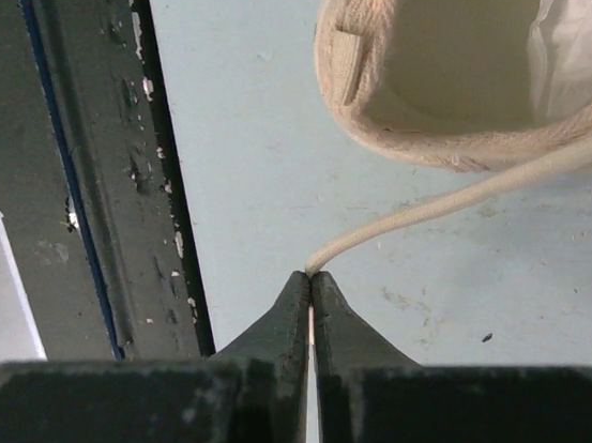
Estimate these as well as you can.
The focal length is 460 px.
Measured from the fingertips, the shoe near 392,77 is 3in away.
